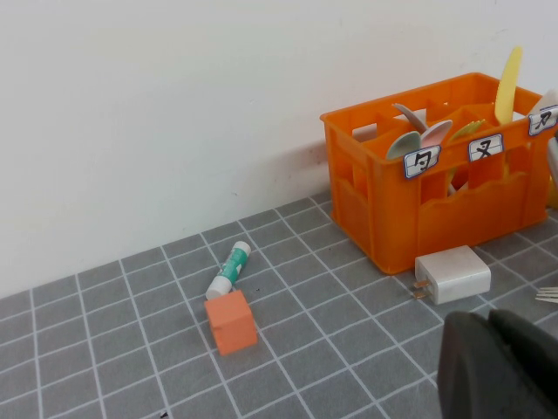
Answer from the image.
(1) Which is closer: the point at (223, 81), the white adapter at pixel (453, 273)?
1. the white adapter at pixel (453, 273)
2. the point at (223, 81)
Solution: 1. the white adapter at pixel (453, 273)
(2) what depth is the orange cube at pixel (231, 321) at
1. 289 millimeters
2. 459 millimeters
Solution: 2. 459 millimeters
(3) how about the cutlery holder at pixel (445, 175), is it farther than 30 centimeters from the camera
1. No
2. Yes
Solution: 2. Yes
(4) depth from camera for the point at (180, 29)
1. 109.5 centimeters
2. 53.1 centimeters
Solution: 2. 53.1 centimeters
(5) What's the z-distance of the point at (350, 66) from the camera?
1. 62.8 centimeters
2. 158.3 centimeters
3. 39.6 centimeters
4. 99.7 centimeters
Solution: 1. 62.8 centimeters
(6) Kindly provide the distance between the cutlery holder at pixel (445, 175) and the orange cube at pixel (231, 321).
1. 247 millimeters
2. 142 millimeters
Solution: 1. 247 millimeters
